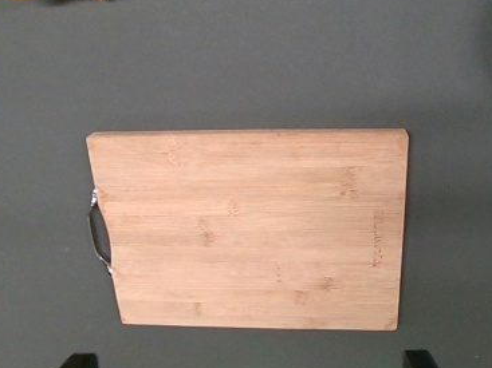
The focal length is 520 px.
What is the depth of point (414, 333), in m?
0.616
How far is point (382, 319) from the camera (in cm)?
60.0
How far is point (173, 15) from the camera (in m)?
0.498
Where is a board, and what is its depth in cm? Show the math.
Pixel: (244, 229)
Endpoints: (106, 230), (402, 230)
Size in the image = 402 - 106 = 296 px
Physical size ≈ 32.7 cm
Depth = focal length · physical size / size in the image = 520 · 32.7 / 296 = 57.4 cm
